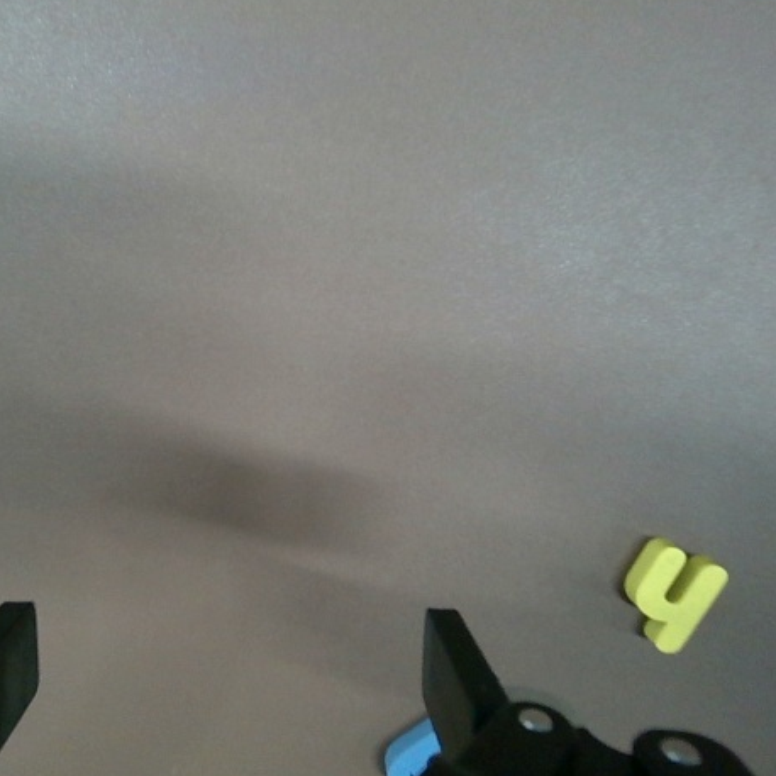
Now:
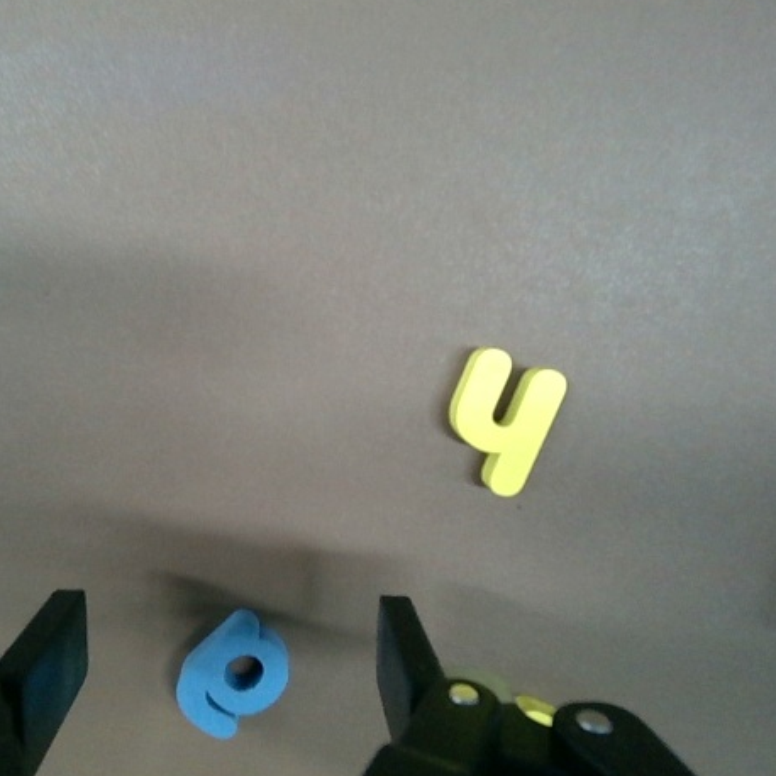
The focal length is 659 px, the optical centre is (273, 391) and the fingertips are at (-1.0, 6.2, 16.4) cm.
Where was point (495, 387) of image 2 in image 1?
[670, 575]
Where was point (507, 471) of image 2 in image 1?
[670, 635]
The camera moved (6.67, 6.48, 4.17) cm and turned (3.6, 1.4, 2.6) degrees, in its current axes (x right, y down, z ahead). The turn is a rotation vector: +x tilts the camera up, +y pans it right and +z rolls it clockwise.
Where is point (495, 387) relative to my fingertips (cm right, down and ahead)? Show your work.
In image 1: (670, 575)
Lens distortion: small
Without the rotation = (670, 575) rotated by (-3.6, -1.4, -2.6) degrees = (664, 599)
Disparity in y = 599 - 387 = 212 px
Pixels from centre = 599 - 391 = 208 px
Depth = (focal length × move down - pixels from centre × move ahead) / disparity = (659 × 6.48 - 208 × 4.17) / 212 = (4270.32 - 867.36) / 212 = 3402.96 / 212 = 16.1 cm
Right of the camera = (x - centre x) × depth / focal length = (495 - 273) × 16.1 / 659 = 5.4 cm
Down from the camera = (y - centre y) × depth / focal length = (387 - 391) × 16.1 / 659 = -0.1 cm
From the fingertips = (right, down, depth) - fingertips = (5.4, -0.1, 16.1) - (-1.0, 6.2, 16.4) = (6.4, -6.3, -0.3) cm
If I closed now, would that point be between the fingertips? no
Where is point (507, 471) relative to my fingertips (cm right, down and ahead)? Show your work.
In image 1: (670, 635)
Lens distortion: small
Without the rotation = (670, 635) rotated by (-3.6, -1.4, -2.6) degrees = (669, 661)
Disparity in y = 661 - 471 = 190 px
Pixels from centre = 661 - 391 = 270 px
Depth = (focal length × move down - pixels from centre × move ahead) / disparity = (659 × 6.48 - 270 × 4.17) / 190 = (4270.32 - 1125.9) / 190 = 3144.42 / 190 = 16.5 cm
Right of the camera = (x - centre x) × depth / focal length = (507 - 273) × 16.5 / 659 = 5.9 cm
Down from the camera = (y - centre y) × depth / focal length = (471 - 391) × 16.5 / 659 = 2.0 cm
From the fingertips = (right, down, depth) - fingertips = (5.9, 2.0, 16.5) - (-1.0, 6.2, 16.4) = (6.9, -4.2, 0.1) cm
If I closed now, would that point be between the fingertips? no
